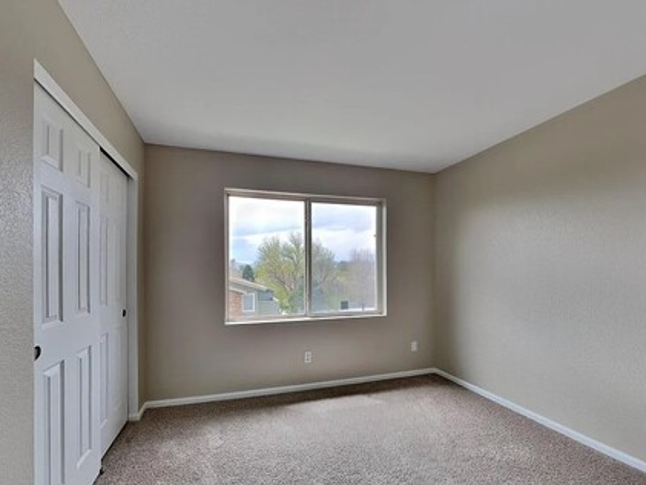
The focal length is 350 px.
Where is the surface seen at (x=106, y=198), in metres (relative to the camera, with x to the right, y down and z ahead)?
(-1.42, -0.29, 2.13)

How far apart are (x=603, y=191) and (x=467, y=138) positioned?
103cm

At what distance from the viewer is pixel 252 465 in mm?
2110

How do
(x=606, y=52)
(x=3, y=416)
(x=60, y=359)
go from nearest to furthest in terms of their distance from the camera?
(x=3, y=416), (x=60, y=359), (x=606, y=52)

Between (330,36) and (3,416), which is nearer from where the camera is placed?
(3,416)

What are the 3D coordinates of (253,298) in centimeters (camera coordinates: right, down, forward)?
(-69, 53, 327)

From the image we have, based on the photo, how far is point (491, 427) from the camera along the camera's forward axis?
9.09 feet

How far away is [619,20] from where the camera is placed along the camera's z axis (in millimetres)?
1805

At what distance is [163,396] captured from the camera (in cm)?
285

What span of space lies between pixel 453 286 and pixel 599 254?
138 centimetres

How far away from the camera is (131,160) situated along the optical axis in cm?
244

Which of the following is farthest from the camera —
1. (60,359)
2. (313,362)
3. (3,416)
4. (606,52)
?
(313,362)

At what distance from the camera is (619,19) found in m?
1.79

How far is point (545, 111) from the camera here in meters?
2.73

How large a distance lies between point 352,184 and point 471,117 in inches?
50.7

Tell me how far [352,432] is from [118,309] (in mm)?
1914

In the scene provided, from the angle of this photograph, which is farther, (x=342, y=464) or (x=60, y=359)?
(x=342, y=464)

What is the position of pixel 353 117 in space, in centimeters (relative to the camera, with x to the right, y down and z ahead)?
(20, -91, 258)

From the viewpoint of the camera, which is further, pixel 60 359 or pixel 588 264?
pixel 588 264

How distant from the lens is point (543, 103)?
2603mm

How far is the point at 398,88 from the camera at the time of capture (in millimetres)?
2222

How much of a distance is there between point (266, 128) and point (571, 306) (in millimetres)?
2585

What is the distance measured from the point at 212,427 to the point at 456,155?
3242mm
